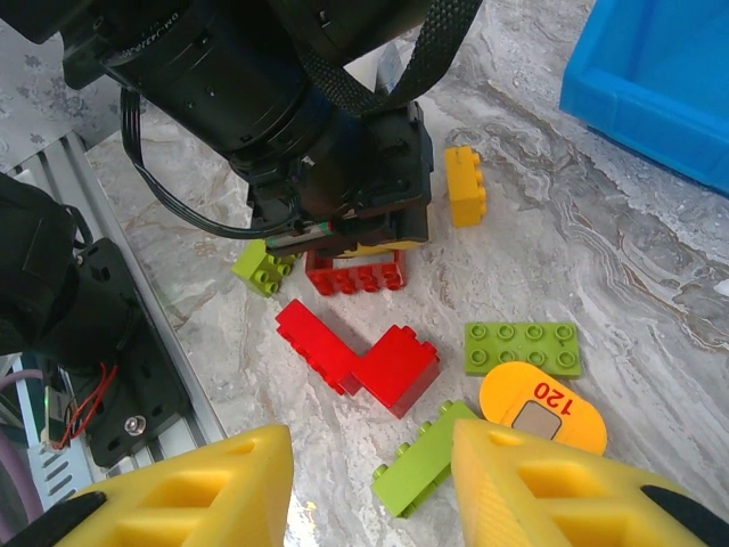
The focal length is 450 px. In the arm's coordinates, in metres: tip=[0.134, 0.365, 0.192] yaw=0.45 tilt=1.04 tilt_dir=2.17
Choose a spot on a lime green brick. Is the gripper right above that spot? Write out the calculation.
Lime green brick: at (548, 347)
Going straight down, the gripper lands at: (453, 514)
Error right in the picture: about 0.066 m
Error up in the picture: about 0.082 m
Picture right, in the arm's axes = (cos(yaw), sin(yaw)) = (cos(0.45), sin(0.45)) = (0.900, 0.435)
Picture up, in the arm's axes = (-sin(yaw), cos(yaw)) = (-0.435, 0.900)
Move = error right * picture right + error up * picture up = 0.066 * (0.900, 0.435) + 0.082 * (-0.435, 0.900) = (0.024, 0.103) m
Goal = tip + move = (0.134, 0.365) + (0.024, 0.103) = (0.158, 0.468) m
Distance to move = sqrt(0.024^2 + 0.103^2) = 0.106 m
Lined up (within 0.02 m)? 0.106 >= 0.02, so no
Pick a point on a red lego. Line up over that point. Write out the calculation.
Red lego: at (330, 279)
Going straight down, the gripper lands at: (453, 514)
Error right in the picture: about -0.062 m
Error up in the picture: about 0.142 m
Picture right, in the arm's axes = (cos(yaw), sin(yaw)) = (cos(0.45), sin(0.45)) = (0.900, 0.435)
Picture up, in the arm's axes = (-sin(yaw), cos(yaw)) = (-0.435, 0.900)
Move = error right * picture right + error up * picture up = -0.062 * (0.900, 0.435) + 0.142 * (-0.435, 0.900) = (-0.118, 0.101) m
Goal = tip + move = (0.134, 0.365) + (-0.118, 0.101) = (0.016, 0.466) m
Distance to move = sqrt((-0.118)^2 + 0.101^2) = 0.155 m
Lined up before moving (within 0.02 m)? 0.155 >= 0.02, so no
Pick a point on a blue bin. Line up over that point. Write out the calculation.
Blue bin: at (646, 76)
Going straight down, the gripper lands at: (453, 514)
Error right in the picture: about 0.187 m
Error up in the picture: about 0.290 m
Picture right, in the arm's axes = (cos(yaw), sin(yaw)) = (cos(0.45), sin(0.45)) = (0.900, 0.435)
Picture up, in the arm's axes = (-sin(yaw), cos(yaw)) = (-0.435, 0.900)
Move = error right * picture right + error up * picture up = 0.187 * (0.900, 0.435) + 0.290 * (-0.435, 0.900) = (0.042, 0.342) m
Goal = tip + move = (0.134, 0.365) + (0.042, 0.342) = (0.176, 0.707) m
Distance to move = sqrt(0.042^2 + 0.342^2) = 0.345 m
Lined up before moving (within 0.02 m)? 0.345 >= 0.02, so no
